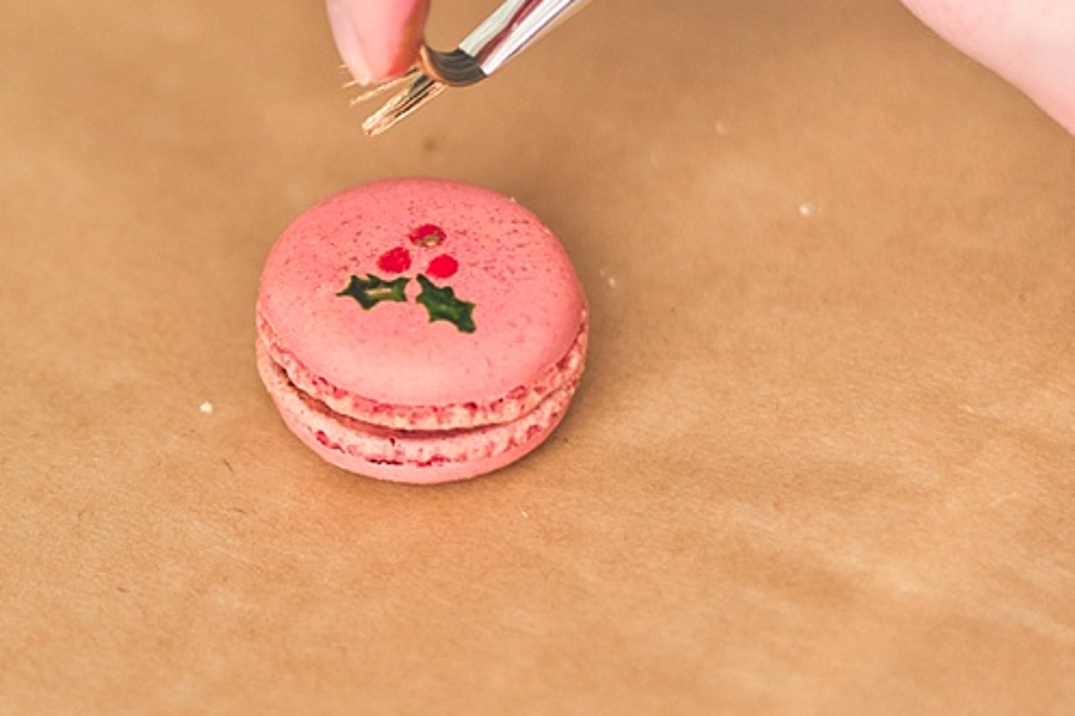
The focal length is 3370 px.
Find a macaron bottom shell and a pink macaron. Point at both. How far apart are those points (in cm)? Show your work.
Macaron bottom shell: at (421, 443), depth ~ 42.4 cm
Pink macaron: at (421, 330), depth ~ 42.9 cm
Gap in the image plane ~ 1.4 cm
Depth gap = 42.9 - 42.4 = 0.5 cm
Total distance = sqrt(gap in the image plane**2 + depth gap**2) = sqrt(1.4**2 + 0.5**2) = 1.5 cm
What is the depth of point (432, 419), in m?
0.42
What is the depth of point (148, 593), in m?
0.42
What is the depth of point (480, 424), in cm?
42.3
